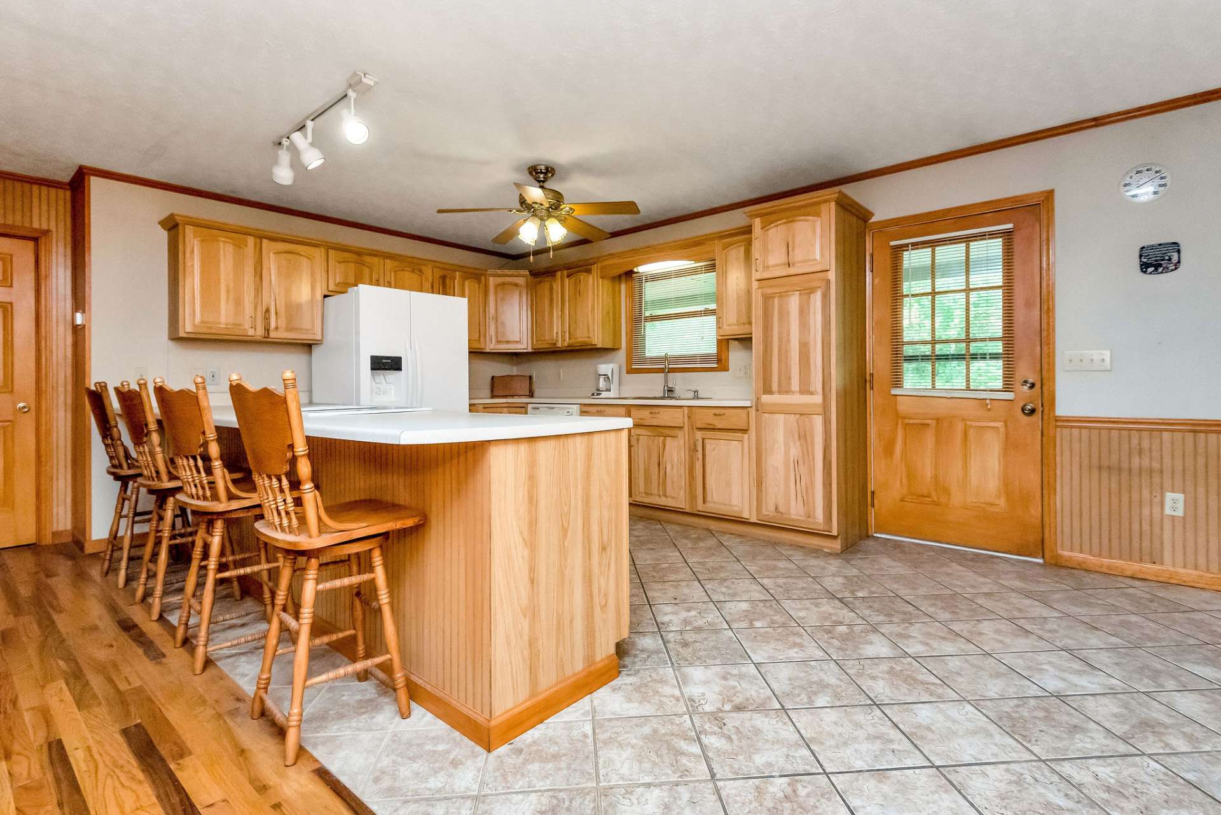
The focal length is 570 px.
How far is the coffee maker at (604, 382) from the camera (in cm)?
532.0
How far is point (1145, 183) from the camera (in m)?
2.977
